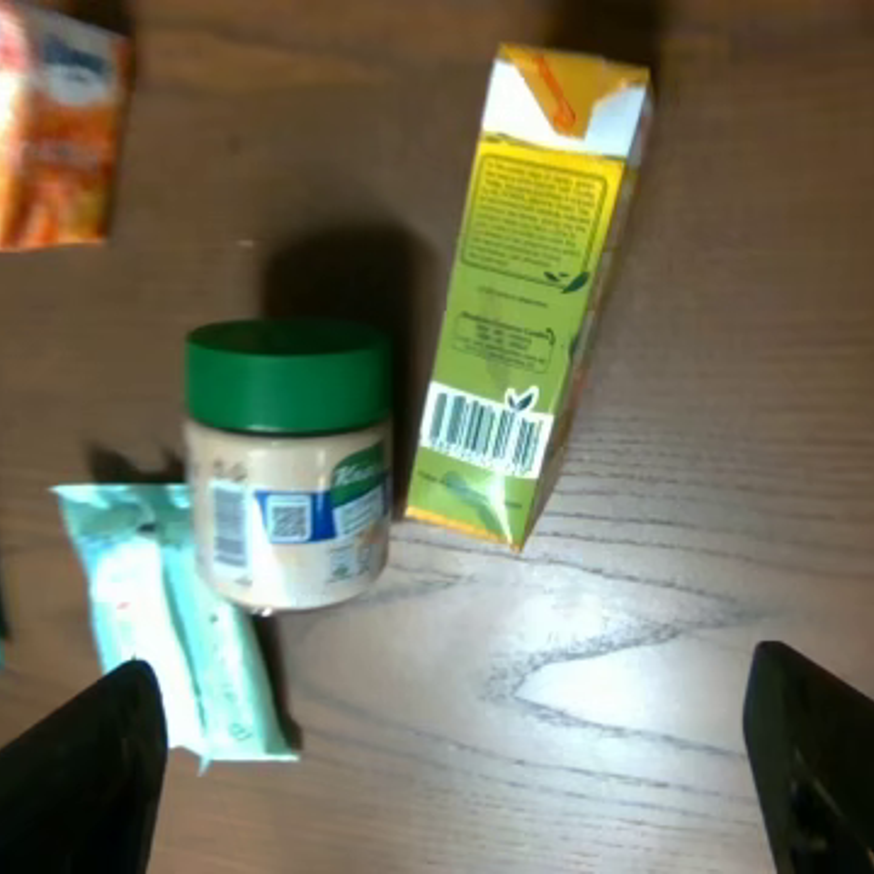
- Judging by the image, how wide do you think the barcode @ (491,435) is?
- 1.9 centimetres
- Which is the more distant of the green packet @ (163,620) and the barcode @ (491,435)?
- The green packet
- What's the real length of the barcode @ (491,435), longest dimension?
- 3.4 centimetres
